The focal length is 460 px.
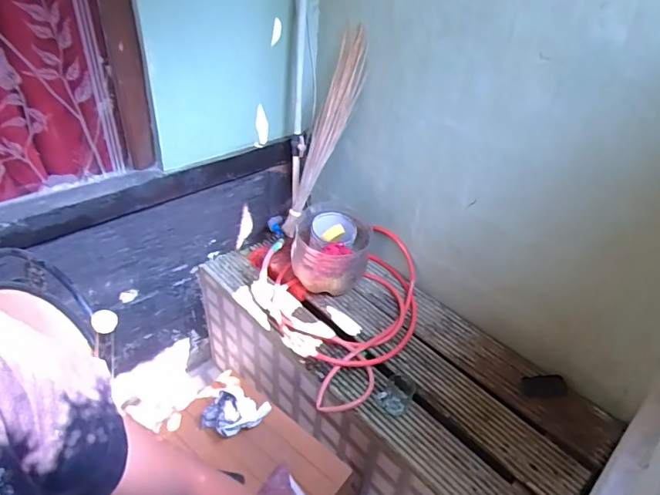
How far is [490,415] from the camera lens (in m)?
1.20

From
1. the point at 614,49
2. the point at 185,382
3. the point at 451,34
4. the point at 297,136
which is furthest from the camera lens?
the point at 185,382

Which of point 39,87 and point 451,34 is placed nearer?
point 39,87

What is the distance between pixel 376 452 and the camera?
3.812 feet

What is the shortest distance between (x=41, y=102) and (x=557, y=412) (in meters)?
1.43

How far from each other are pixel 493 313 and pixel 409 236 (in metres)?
0.34

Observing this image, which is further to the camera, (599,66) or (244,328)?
(244,328)

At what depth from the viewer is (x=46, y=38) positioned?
0.93 meters

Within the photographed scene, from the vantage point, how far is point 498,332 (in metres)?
1.33

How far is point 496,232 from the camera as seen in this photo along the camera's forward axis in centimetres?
121.3

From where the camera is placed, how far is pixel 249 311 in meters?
1.39

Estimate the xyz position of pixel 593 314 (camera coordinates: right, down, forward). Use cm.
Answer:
(63.8, 16.2, 111.2)

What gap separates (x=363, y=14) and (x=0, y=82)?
0.85 m

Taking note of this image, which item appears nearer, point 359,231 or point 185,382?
point 359,231

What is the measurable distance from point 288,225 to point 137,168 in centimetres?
46.5

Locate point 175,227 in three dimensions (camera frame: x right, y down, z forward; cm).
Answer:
(-45.7, -6.0, 135.8)

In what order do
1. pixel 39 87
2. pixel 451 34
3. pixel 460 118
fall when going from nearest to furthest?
pixel 39 87 < pixel 451 34 < pixel 460 118

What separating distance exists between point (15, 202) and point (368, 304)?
0.98m

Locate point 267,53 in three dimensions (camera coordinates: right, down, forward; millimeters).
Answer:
(-196, -605, 1431)

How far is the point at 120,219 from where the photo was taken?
1213 millimetres

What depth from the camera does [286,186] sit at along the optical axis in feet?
5.11

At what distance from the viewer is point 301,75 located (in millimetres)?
1340

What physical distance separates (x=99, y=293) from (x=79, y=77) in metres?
0.60
